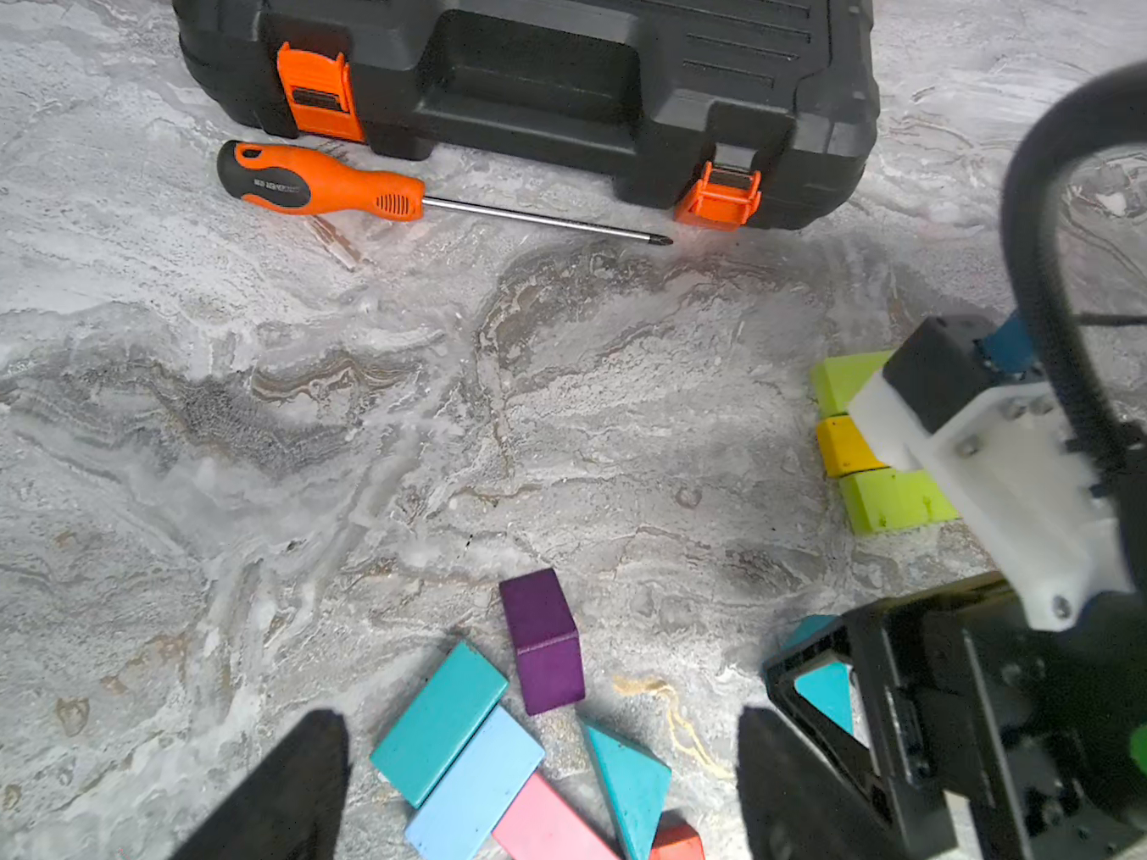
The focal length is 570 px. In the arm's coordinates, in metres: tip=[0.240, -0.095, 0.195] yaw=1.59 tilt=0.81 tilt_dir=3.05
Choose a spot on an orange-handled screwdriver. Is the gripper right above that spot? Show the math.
Orange-handled screwdriver: pixel (288, 179)
Spot straight below the gripper: (503, 674)
Offset right in the image ≈ -0.120 m
Offset up in the image ≈ 0.234 m
Image right, in the arm's axes = (cos(yaw), sin(yaw)) = (cos(1.59), sin(1.59)) = (-0.019, 1.000)
Image up, in the arm's axes = (-sin(yaw), cos(yaw)) = (-1.000, -0.019)
Move = offset right · image right + offset up · image up = -0.120 · (-0.019, 1.000) + 0.234 · (-1.000, -0.019) = (-0.232, -0.124) m
Target = tip + move = (0.240, -0.095) + (-0.232, -0.124) = (0.008, -0.219) m
Distance to move = √((-0.232)² + (-0.124)²) = 0.263 m
Lined up (within 0.02 m)? 0.263 ≥ 0.02, so no
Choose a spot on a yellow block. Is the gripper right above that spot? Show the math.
Yellow block: pixel (848, 457)
Spot straight below the gripper: (503, 674)
Offset right in the image ≈ 0.183 m
Offset up in the image ≈ 0.098 m
Image right, in the arm's axes = (cos(yaw), sin(yaw)) = (cos(1.59), sin(1.59)) = (-0.019, 1.000)
Image up, in the arm's axes = (-sin(yaw), cos(yaw)) = (-1.000, -0.019)
Move = offset right · image right + offset up · image up = 0.183 · (-0.019, 1.000) + 0.098 · (-1.000, -0.019) = (-0.101, 0.181) m
Target = tip + move = (0.240, -0.095) + (-0.101, 0.181) = (0.139, 0.086) m
Distance to move = √((-0.101)² + 0.181²) = 0.207 m
Lined up (within 0.02 m)? 0.207 ≥ 0.02, so no
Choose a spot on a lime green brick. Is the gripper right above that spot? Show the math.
Lime green brick: pixel (893, 500)
Spot straight below the gripper: (503, 674)
Offset right in the image ≈ 0.204 m
Offset up in the image ≈ 0.076 m
Image right, in the arm's axes = (cos(yaw), sin(yaw)) = (cos(1.59), sin(1.59)) = (-0.019, 1.000)
Image up, in the arm's axes = (-sin(yaw), cos(yaw)) = (-1.000, -0.019)
Move = offset right · image right + offset up · image up = 0.204 · (-0.019, 1.000) + 0.076 · (-1.000, -0.019) = (-0.080, 0.203) m
Target = tip + move = (0.240, -0.095) + (-0.080, 0.203) = (0.160, 0.108) m
Distance to move = √((-0.080)² + 0.203²) = 0.218 m
Lined up (within 0.02 m)? 0.218 ≥ 0.02, so no
